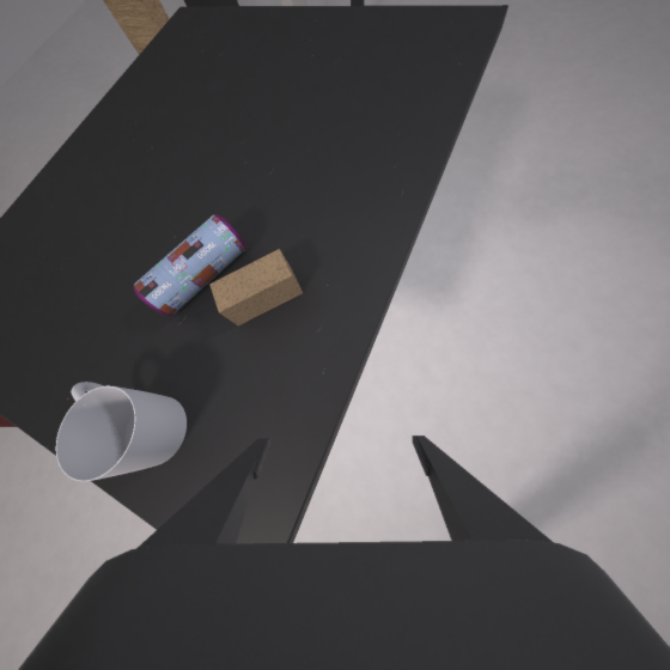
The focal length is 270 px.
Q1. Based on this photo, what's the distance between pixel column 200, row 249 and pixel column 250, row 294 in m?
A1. about 0.09 m

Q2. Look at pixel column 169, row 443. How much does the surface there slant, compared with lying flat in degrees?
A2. about 86°

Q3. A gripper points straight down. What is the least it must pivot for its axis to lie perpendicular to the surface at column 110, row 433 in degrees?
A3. about 87°

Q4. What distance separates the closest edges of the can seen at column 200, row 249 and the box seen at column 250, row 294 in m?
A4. about 0.03 m

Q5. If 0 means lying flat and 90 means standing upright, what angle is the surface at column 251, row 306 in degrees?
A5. about 90°

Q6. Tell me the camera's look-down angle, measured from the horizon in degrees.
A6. about 69°

